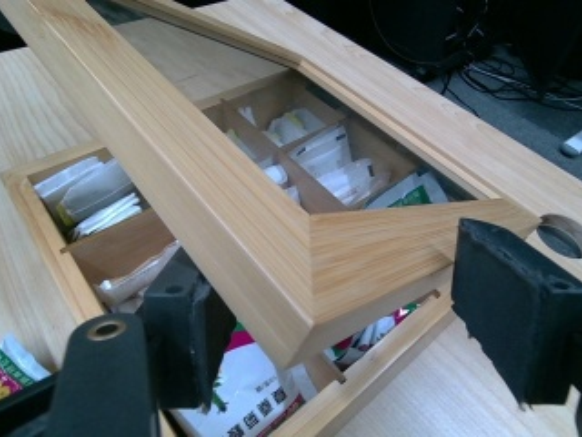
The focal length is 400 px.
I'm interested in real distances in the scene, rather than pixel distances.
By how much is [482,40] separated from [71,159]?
1.985 meters

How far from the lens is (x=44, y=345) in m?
0.254

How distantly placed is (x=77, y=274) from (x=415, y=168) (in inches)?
8.43

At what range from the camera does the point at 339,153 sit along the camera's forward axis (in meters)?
0.296

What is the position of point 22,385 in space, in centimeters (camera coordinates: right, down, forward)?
(-14.8, 9.2, 22.5)

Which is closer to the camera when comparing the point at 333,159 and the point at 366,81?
the point at 333,159

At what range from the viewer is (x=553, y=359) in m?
0.066

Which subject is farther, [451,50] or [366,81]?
[451,50]

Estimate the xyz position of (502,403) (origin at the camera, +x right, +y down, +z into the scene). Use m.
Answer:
(0.133, 0.116, 0.240)

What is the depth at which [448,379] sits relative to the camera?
0.817 feet

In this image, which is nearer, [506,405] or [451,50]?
[506,405]

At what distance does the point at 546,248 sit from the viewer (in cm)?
32.3

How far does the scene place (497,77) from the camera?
70.02 inches

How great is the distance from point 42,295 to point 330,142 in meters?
0.225

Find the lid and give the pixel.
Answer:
(228,208)

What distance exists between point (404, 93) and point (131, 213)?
1.139ft

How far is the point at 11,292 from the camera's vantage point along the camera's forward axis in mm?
276

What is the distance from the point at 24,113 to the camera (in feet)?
1.307
